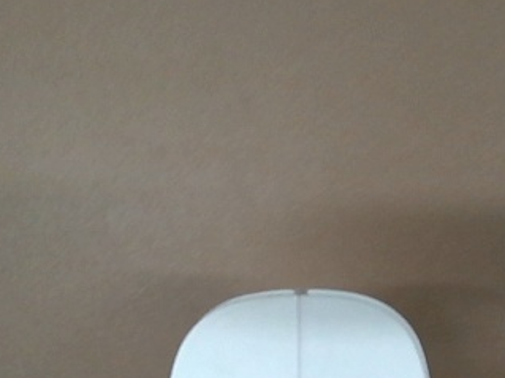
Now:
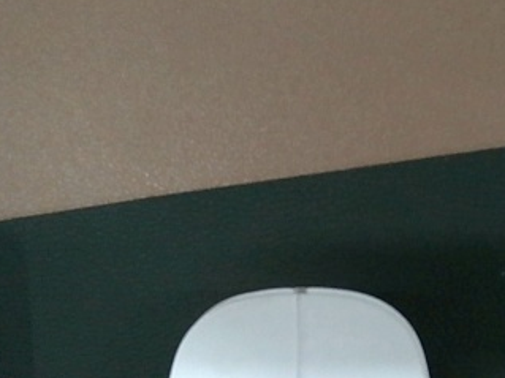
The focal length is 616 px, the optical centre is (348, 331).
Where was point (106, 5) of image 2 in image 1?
[138, 281]
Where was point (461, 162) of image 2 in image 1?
out of view
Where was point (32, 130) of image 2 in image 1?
[79, 370]
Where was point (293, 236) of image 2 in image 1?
out of view
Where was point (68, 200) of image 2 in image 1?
out of view
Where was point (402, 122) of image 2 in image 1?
hidden
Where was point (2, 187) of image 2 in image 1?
out of view
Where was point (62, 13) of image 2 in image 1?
[103, 285]
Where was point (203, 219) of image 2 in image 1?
out of view
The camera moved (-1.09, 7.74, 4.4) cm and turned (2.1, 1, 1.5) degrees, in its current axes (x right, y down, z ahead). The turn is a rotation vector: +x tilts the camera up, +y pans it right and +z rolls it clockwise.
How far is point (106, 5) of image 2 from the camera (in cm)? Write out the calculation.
Same point in image 1: (138, 281)
Lens distortion: small
Corrected for the turn = (138, 281) rotated by (-2.1, -1, -1.5) degrees = (125, 309)
Disparity in y = 309 - 5 = 304 px
Pixels from centre = 309 - 331 = -22 px
Depth = (focal length * move down - pixels from centre * move ahead) / disparity = (616 * 7.74 - (-22) * 4.4) / 304 = (4767.84 - (-96.8)) / 304 = 4864.64 / 304 = 16.0 cm
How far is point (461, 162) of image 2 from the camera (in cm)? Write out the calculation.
Same point in image 1: out of view, so can't triangulate
Depth by eye ~ 16.2 cm
